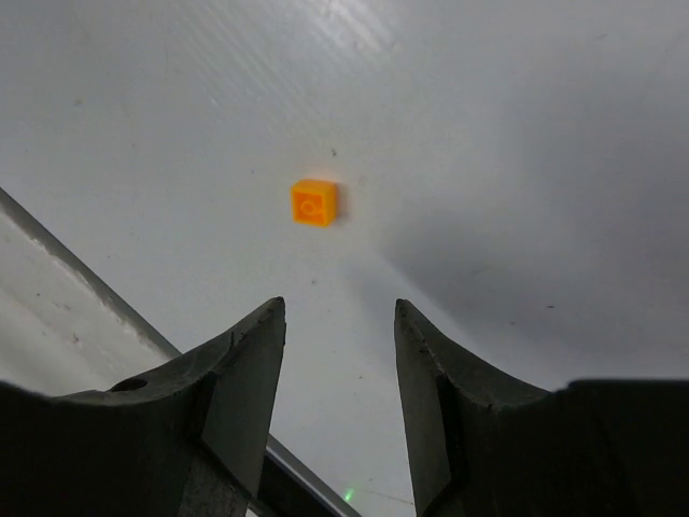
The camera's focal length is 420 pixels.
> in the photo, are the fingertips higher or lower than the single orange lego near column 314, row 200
Lower.
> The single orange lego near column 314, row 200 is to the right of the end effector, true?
No.
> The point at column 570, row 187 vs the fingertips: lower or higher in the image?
Higher.
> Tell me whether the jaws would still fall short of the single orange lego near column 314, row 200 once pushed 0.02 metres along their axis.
Yes.
